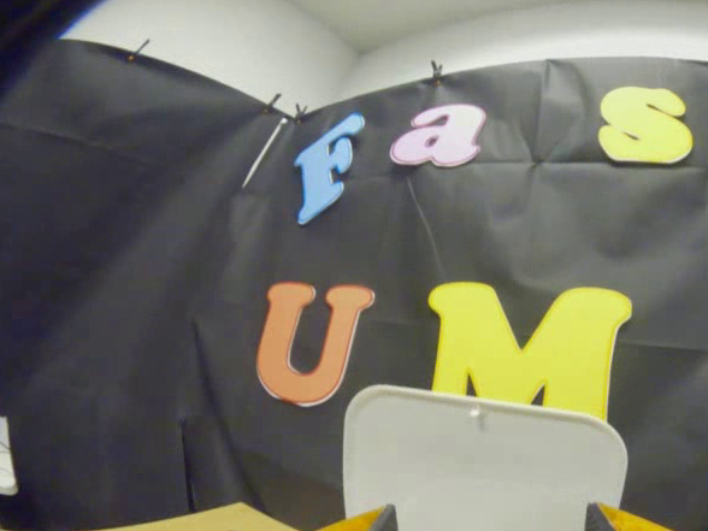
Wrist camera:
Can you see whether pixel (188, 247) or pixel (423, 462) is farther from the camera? Pixel (188, 247).
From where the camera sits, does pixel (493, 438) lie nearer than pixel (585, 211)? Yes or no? Yes.
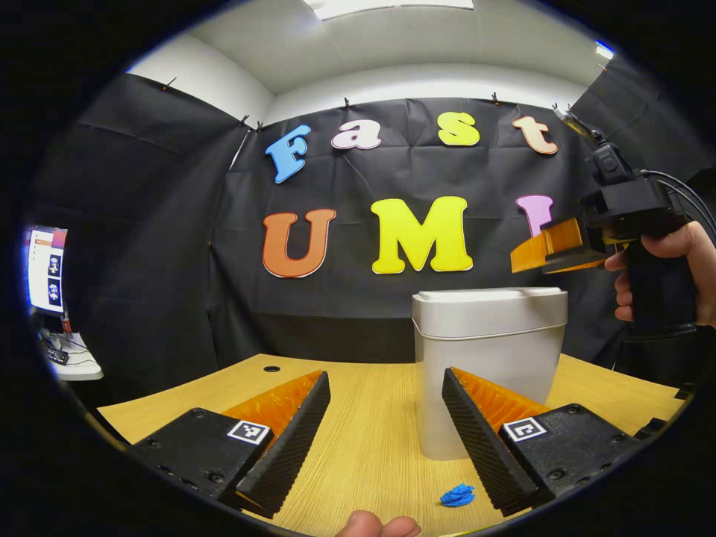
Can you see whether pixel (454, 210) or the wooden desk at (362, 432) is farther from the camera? Pixel (454, 210).
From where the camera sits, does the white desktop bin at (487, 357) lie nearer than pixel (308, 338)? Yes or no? Yes.
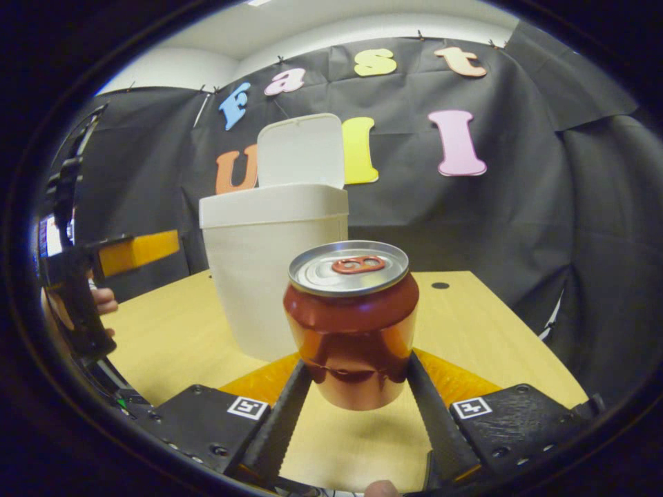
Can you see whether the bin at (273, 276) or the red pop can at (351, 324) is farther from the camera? The bin.
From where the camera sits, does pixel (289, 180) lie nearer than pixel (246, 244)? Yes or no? No.
